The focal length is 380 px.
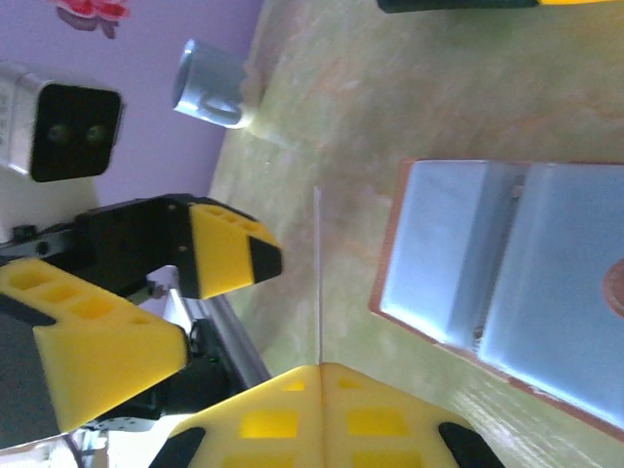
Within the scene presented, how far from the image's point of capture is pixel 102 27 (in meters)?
0.537

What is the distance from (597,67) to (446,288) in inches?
4.83

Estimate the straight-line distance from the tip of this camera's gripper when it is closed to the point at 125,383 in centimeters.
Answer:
6.4

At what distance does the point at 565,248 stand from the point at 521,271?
2.1cm

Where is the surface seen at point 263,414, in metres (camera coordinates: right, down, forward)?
(-0.010, 0.034, 0.071)

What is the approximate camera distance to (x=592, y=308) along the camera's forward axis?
147 mm

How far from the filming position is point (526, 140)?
0.624ft

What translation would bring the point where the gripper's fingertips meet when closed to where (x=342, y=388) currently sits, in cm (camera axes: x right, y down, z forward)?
(0.4, -0.5, -1.5)

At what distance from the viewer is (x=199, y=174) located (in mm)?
667

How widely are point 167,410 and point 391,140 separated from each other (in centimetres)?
34.7

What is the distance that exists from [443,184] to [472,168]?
19mm

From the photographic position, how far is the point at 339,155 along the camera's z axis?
323 mm

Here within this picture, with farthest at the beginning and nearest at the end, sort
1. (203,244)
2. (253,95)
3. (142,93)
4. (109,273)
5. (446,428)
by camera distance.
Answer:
(142,93) > (253,95) > (203,244) > (109,273) > (446,428)

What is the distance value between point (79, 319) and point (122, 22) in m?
0.586

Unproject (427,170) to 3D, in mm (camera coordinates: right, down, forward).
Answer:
(67, -38, 226)

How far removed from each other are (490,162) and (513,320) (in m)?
0.080

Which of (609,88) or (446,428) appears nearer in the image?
(446,428)

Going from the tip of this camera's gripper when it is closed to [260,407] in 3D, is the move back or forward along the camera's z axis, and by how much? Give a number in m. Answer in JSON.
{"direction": "back", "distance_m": 0.022}

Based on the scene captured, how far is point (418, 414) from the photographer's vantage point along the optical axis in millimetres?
66

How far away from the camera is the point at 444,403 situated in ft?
0.667

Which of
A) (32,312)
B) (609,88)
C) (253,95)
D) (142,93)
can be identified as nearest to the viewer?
(32,312)

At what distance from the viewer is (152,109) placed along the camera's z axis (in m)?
0.600

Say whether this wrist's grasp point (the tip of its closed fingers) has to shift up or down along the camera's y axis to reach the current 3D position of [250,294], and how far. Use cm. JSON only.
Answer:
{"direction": "down", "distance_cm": 3.0}

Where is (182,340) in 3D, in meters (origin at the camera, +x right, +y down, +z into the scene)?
(-0.043, 0.034, 0.122)

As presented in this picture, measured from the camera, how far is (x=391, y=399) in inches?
2.83

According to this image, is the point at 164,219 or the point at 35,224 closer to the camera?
the point at 35,224

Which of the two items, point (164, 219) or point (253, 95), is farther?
point (253, 95)
